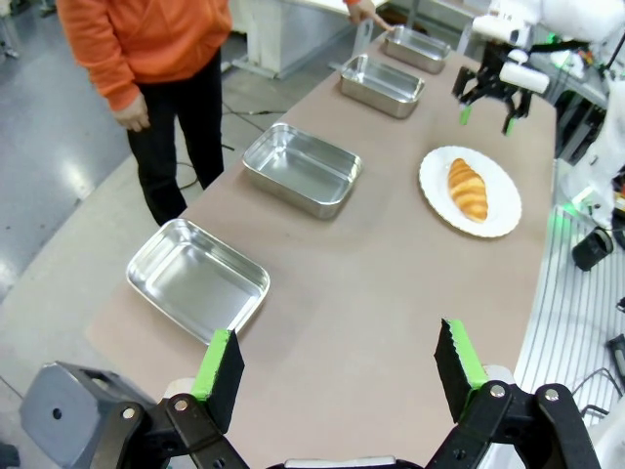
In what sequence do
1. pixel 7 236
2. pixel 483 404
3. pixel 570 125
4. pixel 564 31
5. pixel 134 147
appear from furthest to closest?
pixel 570 125, pixel 7 236, pixel 134 147, pixel 564 31, pixel 483 404

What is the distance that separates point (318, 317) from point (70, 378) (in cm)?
75.4

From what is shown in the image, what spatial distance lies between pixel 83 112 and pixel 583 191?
8.894ft

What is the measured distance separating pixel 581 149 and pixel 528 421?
246.2 cm

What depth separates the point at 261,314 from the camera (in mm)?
490

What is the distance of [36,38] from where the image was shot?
259.9 centimetres

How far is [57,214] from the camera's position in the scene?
5.137ft

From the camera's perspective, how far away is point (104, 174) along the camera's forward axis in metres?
1.718

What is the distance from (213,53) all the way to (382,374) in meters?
0.885

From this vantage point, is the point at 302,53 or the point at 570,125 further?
the point at 302,53

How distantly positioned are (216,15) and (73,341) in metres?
1.410

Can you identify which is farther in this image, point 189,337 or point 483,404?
point 189,337

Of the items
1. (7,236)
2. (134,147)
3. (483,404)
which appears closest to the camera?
(483,404)

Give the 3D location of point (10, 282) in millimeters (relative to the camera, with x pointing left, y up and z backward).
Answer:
(1556, -222, -1336)

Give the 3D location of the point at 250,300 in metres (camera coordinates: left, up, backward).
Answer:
(0.088, -0.087, -0.496)

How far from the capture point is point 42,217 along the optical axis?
5.066ft

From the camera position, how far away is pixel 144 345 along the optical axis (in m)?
0.446

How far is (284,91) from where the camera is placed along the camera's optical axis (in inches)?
84.88

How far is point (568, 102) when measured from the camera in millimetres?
1713

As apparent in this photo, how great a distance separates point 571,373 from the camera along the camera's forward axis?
0.609m

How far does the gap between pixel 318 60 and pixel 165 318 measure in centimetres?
242.7

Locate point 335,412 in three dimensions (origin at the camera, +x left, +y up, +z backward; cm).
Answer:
(-3.1, -22.8, -42.9)

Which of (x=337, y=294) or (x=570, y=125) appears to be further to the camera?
(x=570, y=125)
